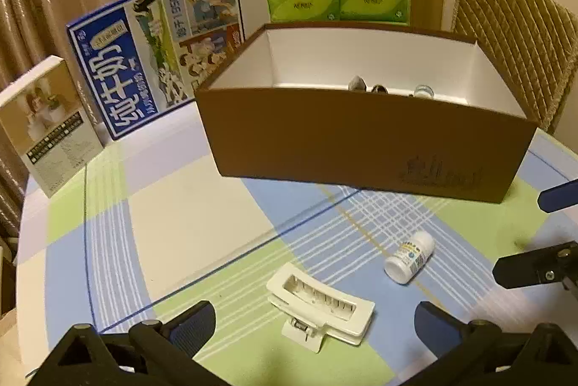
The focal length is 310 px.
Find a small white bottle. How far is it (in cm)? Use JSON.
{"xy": [411, 255], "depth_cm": 26.0}
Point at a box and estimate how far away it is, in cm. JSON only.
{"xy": [303, 127], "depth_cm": 29.6}
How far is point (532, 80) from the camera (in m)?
0.67
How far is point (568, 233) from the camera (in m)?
0.29
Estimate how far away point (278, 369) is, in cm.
23.2
